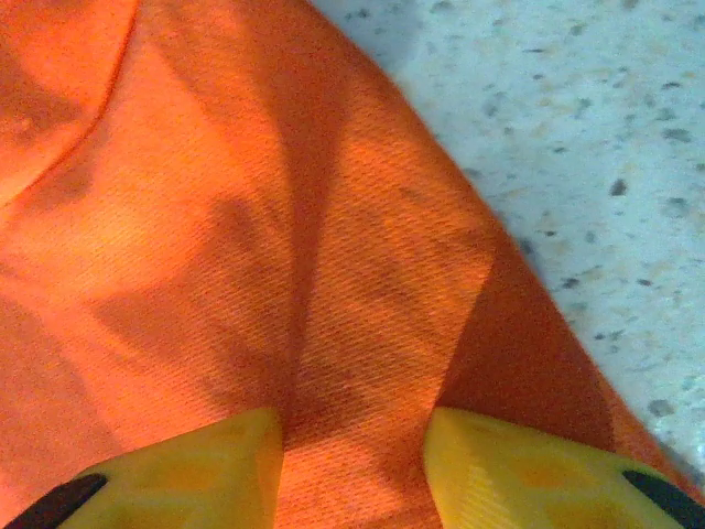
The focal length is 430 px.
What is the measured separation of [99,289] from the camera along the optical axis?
4.58 inches

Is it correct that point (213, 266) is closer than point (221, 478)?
No

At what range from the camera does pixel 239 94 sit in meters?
0.094

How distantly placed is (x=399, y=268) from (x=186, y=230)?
5.3cm

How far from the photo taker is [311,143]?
0.091 meters

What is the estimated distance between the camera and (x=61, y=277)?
4.68 inches

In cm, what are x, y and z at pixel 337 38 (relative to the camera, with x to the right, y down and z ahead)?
(-0.3, -4.5, 8.4)

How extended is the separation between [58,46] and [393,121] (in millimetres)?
85

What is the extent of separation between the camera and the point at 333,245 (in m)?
0.092

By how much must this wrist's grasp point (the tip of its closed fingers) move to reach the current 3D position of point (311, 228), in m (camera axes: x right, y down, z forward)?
(-0.011, -0.043, 0.001)

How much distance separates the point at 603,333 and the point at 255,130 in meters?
0.081

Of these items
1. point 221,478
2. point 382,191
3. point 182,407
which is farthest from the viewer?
point 182,407

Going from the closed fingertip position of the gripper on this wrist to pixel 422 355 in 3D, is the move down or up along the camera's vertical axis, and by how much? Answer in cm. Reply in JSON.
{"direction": "up", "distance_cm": 1.7}

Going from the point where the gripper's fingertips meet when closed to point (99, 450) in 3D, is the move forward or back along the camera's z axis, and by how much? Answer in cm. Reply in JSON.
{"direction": "forward", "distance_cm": 3.0}

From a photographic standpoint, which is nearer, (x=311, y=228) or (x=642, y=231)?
(x=642, y=231)

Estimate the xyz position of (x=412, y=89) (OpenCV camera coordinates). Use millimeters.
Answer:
(11, -35, 83)

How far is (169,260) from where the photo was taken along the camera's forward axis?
107 millimetres

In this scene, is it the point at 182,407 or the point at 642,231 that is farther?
the point at 182,407

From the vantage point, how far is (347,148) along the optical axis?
8.7cm

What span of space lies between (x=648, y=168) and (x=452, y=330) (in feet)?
0.144

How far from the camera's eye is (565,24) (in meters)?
0.073

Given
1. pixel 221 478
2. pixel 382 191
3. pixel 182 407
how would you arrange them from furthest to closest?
pixel 182 407
pixel 382 191
pixel 221 478

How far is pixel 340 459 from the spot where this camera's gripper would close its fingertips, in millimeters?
10

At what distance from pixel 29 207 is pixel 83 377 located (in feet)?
0.163

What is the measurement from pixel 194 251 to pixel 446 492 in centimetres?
7.7

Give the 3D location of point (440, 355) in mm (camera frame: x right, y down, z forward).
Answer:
(17, 17, 85)

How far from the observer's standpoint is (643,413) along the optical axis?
3.06 inches
